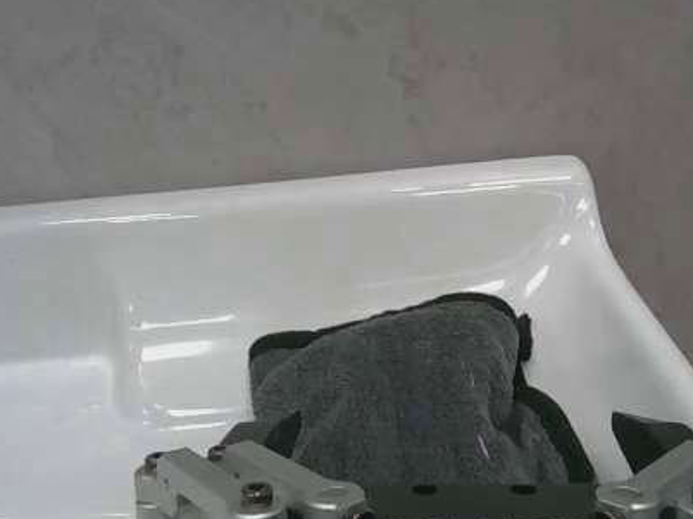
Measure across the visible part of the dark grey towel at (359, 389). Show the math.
Real span: about 9.9 cm
Endpoints: (252, 391), (524, 388)
Span in the image = sqrt((524 - 252)^2 + (391 - 388)^2) = 272 px
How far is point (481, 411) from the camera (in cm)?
20.9
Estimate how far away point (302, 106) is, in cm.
30.2
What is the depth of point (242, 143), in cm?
30.6
